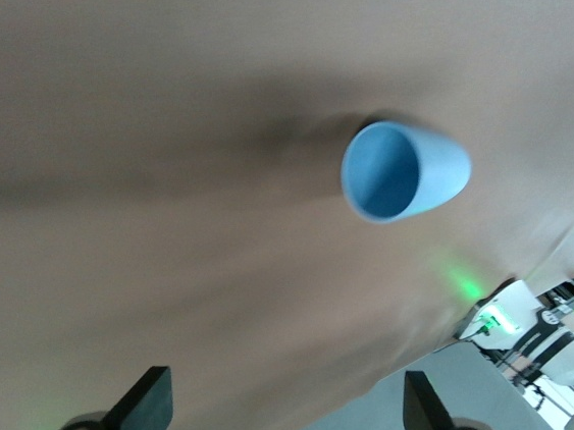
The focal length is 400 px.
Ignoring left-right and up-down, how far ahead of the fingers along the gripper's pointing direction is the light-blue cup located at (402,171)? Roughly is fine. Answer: I'd say 19cm.
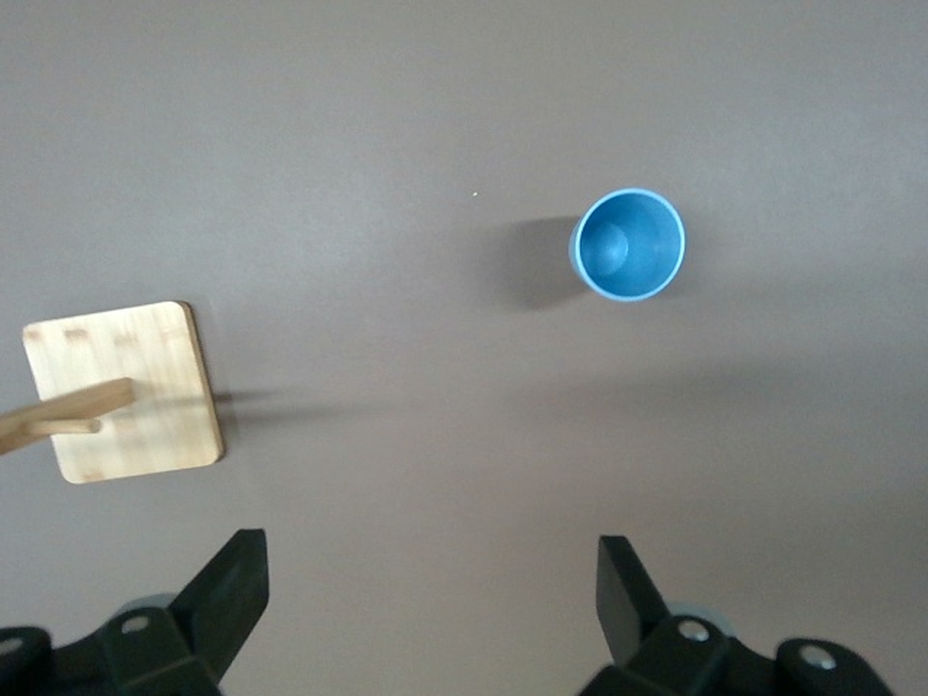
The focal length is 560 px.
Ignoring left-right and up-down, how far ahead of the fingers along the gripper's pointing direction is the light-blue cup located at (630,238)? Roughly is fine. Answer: I'd say 34cm.
